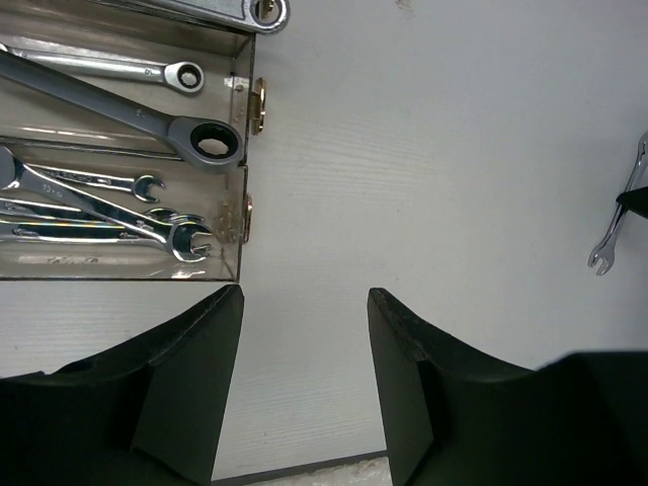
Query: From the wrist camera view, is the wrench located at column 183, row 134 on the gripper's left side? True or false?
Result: true
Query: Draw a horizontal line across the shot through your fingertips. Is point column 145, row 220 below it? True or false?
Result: false
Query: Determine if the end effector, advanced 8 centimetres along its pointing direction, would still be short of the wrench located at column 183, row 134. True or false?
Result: true
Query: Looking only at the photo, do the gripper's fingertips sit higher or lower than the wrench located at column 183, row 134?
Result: lower
